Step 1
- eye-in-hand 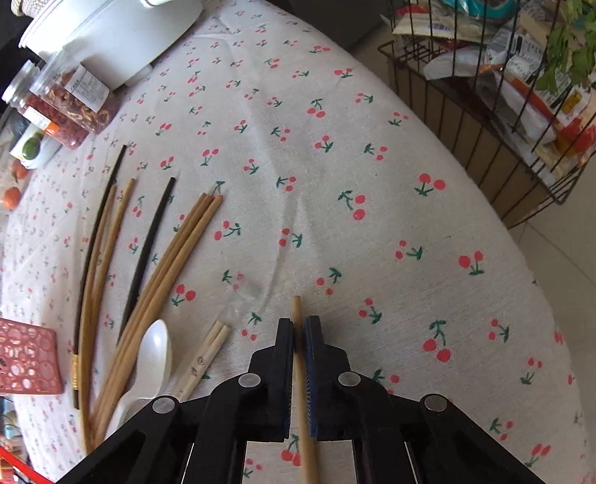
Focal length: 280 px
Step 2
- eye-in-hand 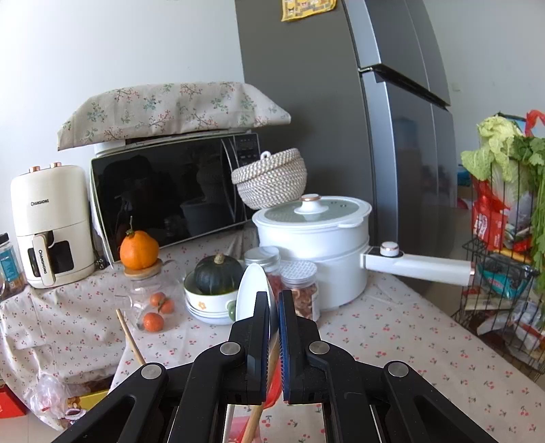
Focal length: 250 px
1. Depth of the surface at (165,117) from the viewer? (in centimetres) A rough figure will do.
50 cm
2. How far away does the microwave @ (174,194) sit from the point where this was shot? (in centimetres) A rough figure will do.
58 cm
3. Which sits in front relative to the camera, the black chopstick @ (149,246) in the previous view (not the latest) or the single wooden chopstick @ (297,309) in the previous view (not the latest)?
the single wooden chopstick
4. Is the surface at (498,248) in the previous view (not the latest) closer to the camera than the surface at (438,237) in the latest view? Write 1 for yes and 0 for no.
1
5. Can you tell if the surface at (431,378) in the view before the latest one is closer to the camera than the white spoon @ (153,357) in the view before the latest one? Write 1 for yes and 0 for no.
1
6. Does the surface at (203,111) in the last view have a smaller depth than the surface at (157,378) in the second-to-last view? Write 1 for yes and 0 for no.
0
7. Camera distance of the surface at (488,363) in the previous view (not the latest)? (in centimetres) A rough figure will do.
10 cm
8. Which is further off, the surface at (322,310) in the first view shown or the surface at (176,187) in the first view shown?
the surface at (176,187) in the first view shown
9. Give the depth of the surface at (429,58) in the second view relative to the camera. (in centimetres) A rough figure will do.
76 cm
